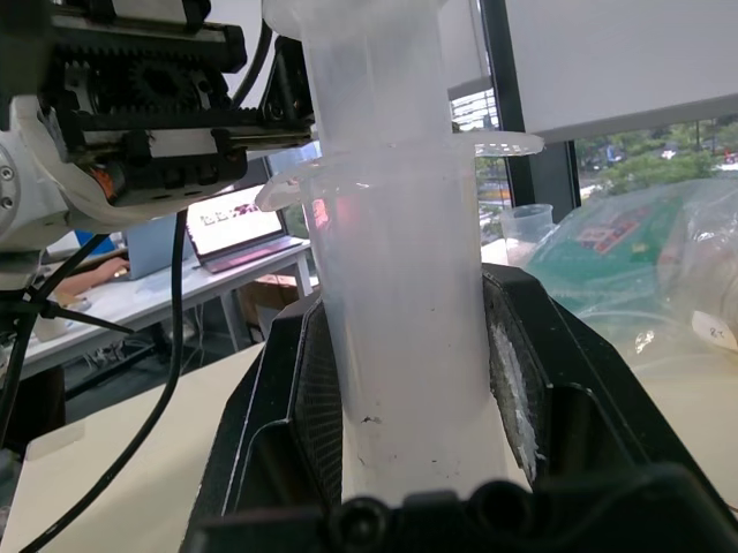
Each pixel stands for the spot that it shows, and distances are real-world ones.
Distance, the point at (24,312) to the point at (694,361)? A rough figure will do.
around 467 mm
The point at (318,91) from the barrel located at (397,323), distance? A rough figure will do.
around 45 mm
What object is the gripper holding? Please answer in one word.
Syringe
So how far away from us is the barrel located at (397,323) in this picture? A rough figure will do.
around 80 mm
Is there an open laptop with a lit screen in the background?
Yes, an open laptop with a lit screen is visible on a table in the background.
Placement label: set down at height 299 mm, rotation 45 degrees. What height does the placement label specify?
The label specifies a height of 299 mm.
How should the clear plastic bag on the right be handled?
It should be gripped gently and lifted slowly, as thin plastic can tear or shift its contents.
does the point at (337,308) exceed 160 mm in distance from the camera
(yes/no)
no
